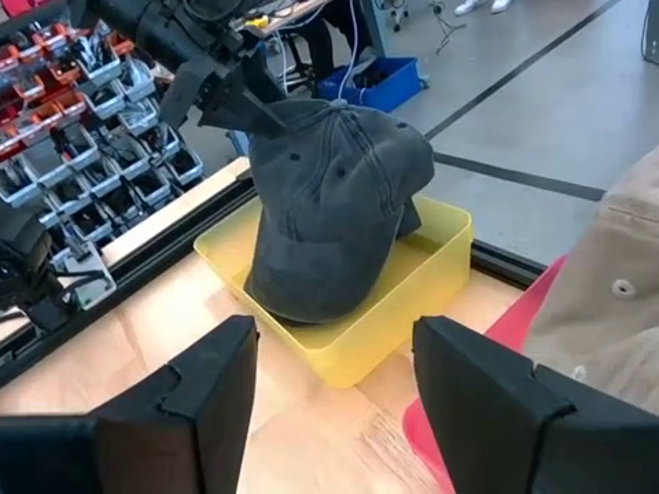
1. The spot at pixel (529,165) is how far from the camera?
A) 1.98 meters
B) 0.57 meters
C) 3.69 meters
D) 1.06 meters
A
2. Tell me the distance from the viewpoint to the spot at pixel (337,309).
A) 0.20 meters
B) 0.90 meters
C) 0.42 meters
C
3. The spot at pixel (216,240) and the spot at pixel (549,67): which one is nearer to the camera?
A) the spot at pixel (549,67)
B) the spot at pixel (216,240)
B
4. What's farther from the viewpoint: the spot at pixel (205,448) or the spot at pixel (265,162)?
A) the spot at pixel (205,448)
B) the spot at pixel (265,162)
B
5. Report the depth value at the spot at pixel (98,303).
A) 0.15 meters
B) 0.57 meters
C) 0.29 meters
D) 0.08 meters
B
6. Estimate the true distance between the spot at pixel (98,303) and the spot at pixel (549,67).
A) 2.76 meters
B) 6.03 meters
A
